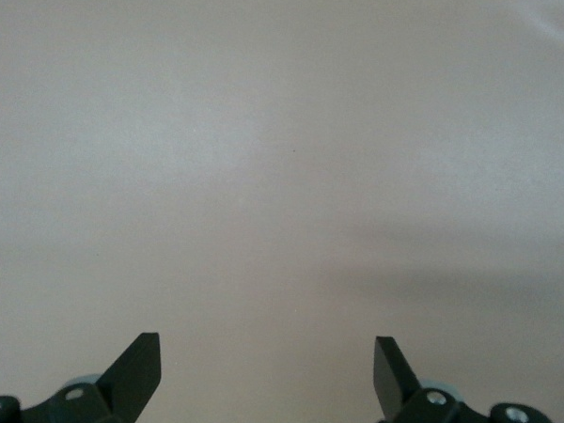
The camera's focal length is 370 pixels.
estimated depth of point <256, 304>: 628 mm.
lens-to-point <37, 262> distance: 633 mm.
point <117, 128> distance from viewpoint: 612 mm.
true distance point <117, 128> to point <256, 304>: 376 mm.
viewer distance to point <501, 46>: 585 mm.
spatial distance point <327, 415> to point <37, 262>: 577 mm.
depth of point <124, 304>: 634 mm.
estimated depth of point <327, 415>: 640 mm.
